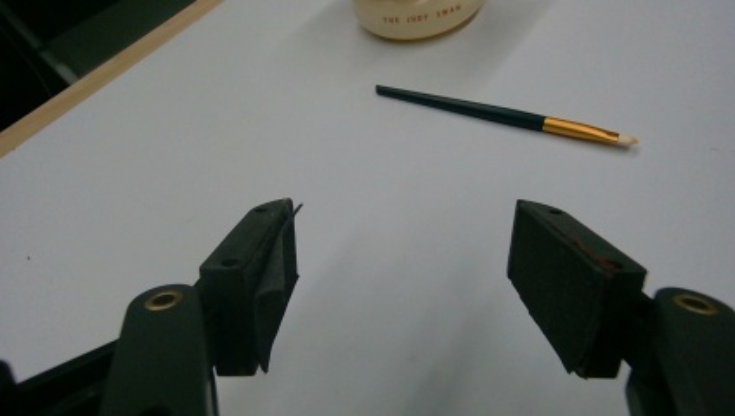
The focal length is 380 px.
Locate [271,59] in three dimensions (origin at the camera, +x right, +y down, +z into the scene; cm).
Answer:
(-7.9, -12.1, 30.6)

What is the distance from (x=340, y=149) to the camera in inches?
9.00

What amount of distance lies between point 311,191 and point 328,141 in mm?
39

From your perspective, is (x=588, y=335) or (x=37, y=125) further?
(x=37, y=125)

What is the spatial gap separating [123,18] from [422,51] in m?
1.61

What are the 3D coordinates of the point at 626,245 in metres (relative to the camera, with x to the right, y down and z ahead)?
(0.111, 0.016, 0.160)

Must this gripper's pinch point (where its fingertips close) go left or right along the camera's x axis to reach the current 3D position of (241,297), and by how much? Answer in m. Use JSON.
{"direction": "left", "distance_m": 0.033}

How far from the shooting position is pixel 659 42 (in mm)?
226

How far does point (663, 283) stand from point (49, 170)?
384mm

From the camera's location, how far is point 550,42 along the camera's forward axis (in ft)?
0.81

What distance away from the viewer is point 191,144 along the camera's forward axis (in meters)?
0.26

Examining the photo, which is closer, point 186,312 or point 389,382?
point 186,312

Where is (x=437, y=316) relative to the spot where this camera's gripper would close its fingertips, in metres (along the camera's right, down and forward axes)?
(0.020, 0.038, 0.046)

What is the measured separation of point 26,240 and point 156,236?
99mm

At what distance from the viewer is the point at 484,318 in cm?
15.5

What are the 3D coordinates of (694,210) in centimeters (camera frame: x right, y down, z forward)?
(14.3, 0.1, 16.3)

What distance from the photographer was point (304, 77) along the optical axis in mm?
281

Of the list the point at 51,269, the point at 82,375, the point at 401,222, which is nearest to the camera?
the point at 82,375

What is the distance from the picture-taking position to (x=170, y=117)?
0.29 metres

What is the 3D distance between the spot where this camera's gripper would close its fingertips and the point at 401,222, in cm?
7.7

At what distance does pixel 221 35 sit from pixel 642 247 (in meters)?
0.36

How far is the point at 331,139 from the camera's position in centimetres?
23.6

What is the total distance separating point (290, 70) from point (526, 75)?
170 mm

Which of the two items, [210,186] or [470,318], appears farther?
[210,186]

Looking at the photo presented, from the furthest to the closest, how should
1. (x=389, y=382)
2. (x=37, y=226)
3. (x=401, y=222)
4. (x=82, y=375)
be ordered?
(x=37, y=226), (x=401, y=222), (x=389, y=382), (x=82, y=375)

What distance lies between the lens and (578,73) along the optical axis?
0.23 metres

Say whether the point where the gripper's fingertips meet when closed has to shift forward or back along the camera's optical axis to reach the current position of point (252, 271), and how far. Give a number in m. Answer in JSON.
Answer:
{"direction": "back", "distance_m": 0.040}
